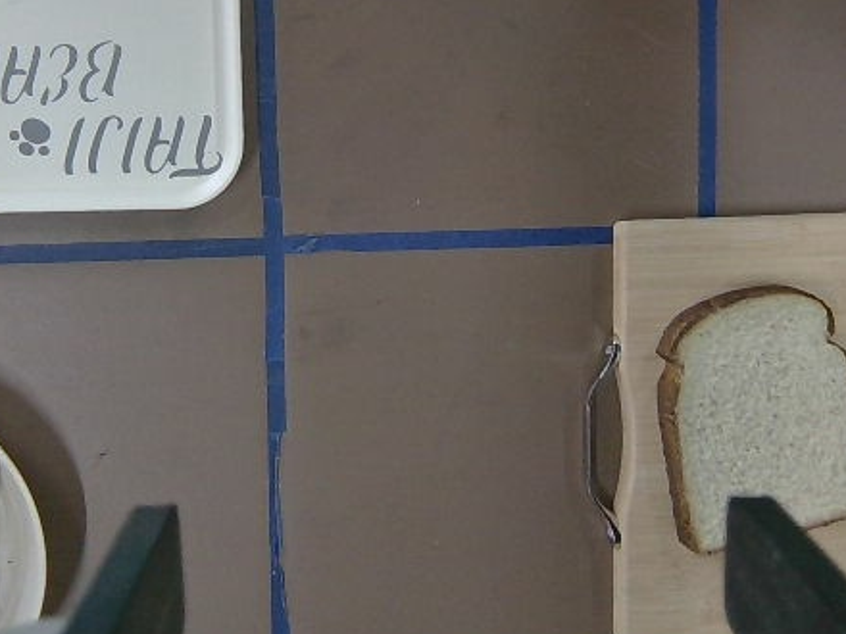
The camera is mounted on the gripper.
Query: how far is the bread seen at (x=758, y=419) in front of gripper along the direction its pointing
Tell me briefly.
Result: Estimated 31.8 centimetres.
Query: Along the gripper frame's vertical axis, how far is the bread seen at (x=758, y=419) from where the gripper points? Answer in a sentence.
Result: You'd move 9.9 centimetres down.
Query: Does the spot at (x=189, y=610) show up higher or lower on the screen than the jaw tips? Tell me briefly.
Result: The spot at (x=189, y=610) is lower in the photo.
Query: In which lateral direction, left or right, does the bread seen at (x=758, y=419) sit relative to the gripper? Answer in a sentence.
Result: I'd say right.
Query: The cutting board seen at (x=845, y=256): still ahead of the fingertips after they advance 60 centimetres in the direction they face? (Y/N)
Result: N
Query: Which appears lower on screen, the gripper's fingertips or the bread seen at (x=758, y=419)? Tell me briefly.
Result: The gripper's fingertips are lower in the picture.
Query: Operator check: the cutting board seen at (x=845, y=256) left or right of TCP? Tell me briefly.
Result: Looks like right.
